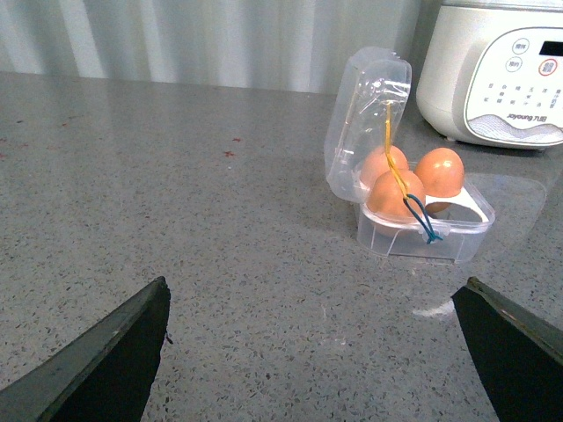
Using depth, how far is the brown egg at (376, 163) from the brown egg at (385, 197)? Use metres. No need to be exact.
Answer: 0.03 m
